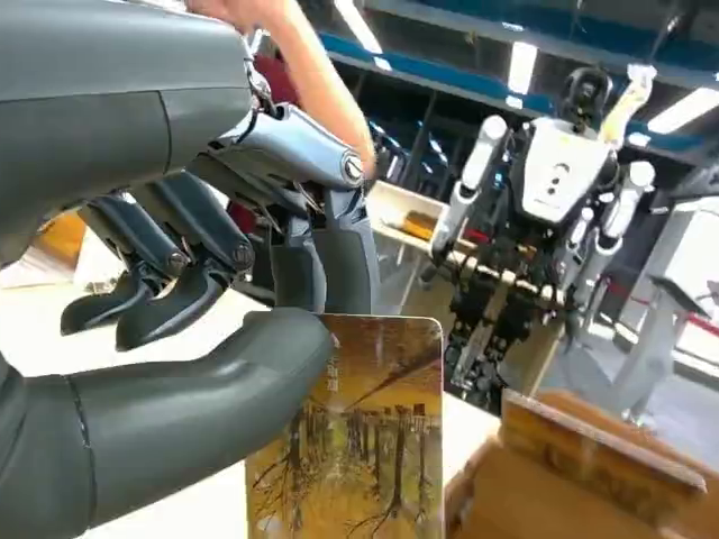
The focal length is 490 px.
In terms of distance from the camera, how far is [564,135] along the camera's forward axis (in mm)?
1902

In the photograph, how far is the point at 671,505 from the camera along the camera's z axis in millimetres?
151

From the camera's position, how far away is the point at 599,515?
16.5cm

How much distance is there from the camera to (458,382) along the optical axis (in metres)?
2.32

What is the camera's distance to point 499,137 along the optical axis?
6.510 feet

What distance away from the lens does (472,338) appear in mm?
2222

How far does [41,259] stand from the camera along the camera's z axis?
0.48 metres

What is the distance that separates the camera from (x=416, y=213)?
292.1 centimetres
